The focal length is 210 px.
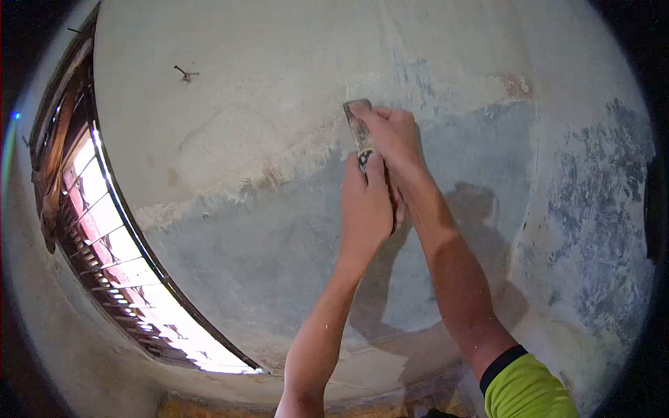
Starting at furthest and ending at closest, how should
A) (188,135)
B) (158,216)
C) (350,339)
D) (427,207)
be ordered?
(350,339), (158,216), (188,135), (427,207)

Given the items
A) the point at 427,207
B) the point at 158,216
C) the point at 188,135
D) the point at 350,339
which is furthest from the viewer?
the point at 350,339

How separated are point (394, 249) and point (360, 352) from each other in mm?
487

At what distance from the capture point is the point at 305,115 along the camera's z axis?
292 mm

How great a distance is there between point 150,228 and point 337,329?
1.430ft

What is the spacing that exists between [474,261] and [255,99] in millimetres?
376

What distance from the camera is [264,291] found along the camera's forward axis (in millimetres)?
447

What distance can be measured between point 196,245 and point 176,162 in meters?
0.176

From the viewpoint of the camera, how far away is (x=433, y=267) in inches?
10.45

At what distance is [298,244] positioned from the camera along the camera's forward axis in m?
0.398

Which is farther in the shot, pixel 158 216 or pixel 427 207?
pixel 158 216

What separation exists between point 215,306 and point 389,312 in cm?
47.4

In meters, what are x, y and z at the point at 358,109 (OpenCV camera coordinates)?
(0.034, -0.140, 0.273)

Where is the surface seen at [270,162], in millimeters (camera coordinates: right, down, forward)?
(-100, -74, 317)

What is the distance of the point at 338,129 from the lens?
0.306 m

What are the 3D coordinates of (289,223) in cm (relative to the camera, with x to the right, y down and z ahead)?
(-8.0, 2.3, 37.4)

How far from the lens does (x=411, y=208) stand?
265mm

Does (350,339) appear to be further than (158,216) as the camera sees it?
Yes

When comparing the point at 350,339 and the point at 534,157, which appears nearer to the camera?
the point at 534,157

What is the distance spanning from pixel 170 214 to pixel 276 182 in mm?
238

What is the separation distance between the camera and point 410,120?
26.0 centimetres

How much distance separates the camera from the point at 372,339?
0.598m

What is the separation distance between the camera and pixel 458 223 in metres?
0.433
